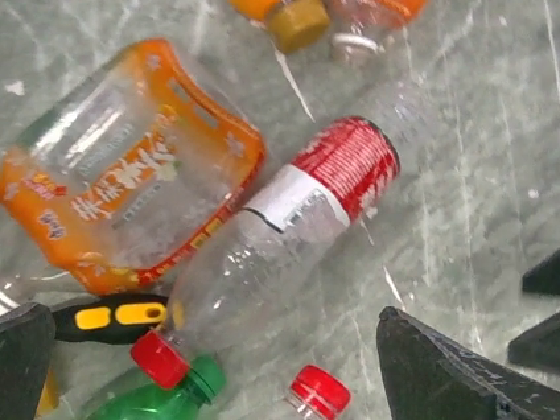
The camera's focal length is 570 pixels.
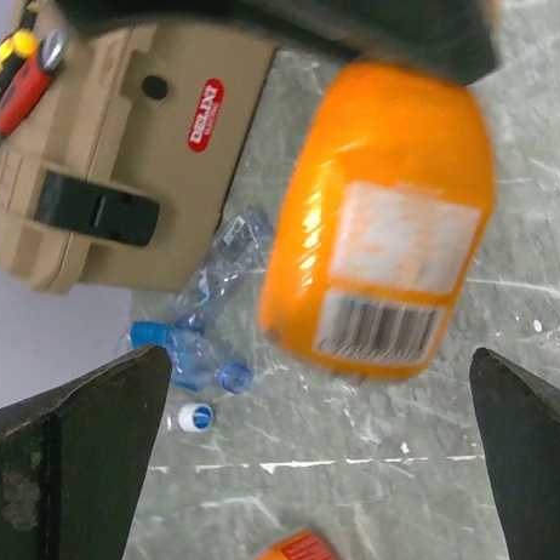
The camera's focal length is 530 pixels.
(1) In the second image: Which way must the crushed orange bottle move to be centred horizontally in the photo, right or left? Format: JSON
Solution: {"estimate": "left"}
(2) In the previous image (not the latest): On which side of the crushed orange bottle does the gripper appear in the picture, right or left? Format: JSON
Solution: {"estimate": "right"}
